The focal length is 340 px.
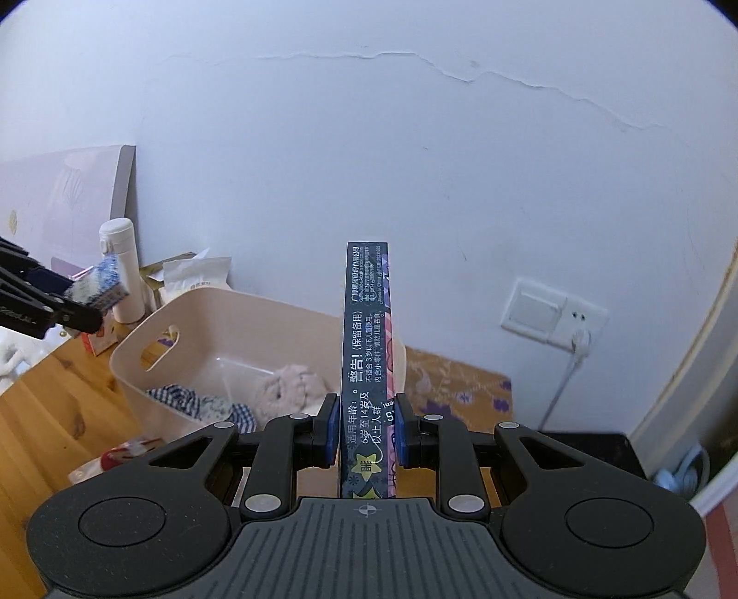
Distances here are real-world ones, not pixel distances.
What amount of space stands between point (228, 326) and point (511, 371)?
458mm

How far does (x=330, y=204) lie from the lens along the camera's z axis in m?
0.51

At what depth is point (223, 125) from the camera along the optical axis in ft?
1.59

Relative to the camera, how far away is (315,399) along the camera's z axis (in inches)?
15.33

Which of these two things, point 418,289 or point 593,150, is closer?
point 593,150

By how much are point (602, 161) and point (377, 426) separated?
1.595 ft

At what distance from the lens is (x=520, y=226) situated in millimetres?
446

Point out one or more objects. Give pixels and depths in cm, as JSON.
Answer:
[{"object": "dark flat box", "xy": [366, 349], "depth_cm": 13.4}]

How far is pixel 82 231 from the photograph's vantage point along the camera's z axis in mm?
596

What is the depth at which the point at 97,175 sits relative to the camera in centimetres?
54.4

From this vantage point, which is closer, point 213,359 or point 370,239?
point 213,359

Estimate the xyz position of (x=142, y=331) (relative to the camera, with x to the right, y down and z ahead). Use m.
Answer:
(-0.258, 0.009, 0.337)

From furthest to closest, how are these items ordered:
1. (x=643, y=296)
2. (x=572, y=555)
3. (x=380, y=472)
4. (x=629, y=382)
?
(x=629, y=382)
(x=643, y=296)
(x=380, y=472)
(x=572, y=555)

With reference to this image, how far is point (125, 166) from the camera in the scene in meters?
0.54

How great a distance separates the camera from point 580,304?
0.46 meters

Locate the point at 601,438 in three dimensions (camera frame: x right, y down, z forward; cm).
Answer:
(45.1, 22.0, 52.6)

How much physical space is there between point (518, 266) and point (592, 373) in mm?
246

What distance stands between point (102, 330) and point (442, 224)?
552 mm
